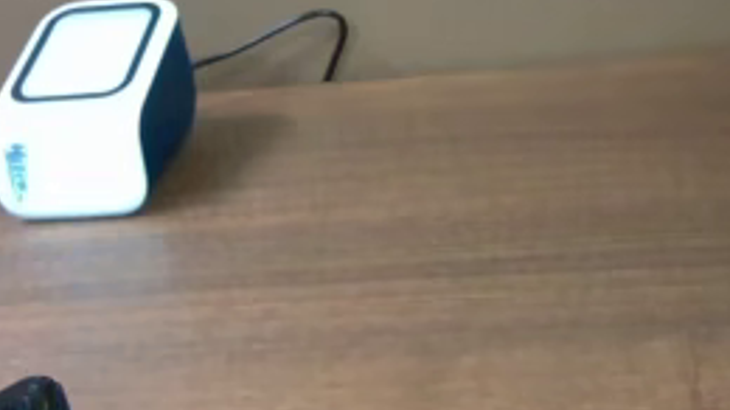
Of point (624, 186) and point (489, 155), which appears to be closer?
point (624, 186)

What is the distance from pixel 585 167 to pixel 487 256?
0.310 feet

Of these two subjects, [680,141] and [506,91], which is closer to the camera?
[680,141]

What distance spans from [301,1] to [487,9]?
127mm

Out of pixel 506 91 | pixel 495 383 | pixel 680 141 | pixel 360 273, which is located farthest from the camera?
pixel 506 91

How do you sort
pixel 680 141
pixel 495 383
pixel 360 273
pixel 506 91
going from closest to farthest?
1. pixel 495 383
2. pixel 360 273
3. pixel 680 141
4. pixel 506 91

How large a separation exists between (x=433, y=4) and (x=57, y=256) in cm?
27.9

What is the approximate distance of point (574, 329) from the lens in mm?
385

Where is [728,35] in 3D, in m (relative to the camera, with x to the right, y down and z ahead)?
(0.250, -0.115, 0.591)

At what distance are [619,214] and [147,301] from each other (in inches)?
9.07

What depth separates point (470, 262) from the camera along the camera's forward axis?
439 mm

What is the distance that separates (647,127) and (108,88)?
1.000 feet

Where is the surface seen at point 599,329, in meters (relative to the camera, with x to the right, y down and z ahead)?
(0.099, 0.053, 0.382)

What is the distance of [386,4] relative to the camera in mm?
617

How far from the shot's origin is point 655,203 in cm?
45.2

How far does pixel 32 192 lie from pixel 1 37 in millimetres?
195

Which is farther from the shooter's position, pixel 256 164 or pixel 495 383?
pixel 256 164

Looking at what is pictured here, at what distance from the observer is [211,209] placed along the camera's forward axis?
0.524 meters

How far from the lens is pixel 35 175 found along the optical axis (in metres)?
0.525

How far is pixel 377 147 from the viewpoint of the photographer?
55.3cm

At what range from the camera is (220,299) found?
17.71 inches

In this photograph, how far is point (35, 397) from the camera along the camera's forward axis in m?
0.098

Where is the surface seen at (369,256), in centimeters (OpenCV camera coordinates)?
(0.4, 2.4, 45.7)
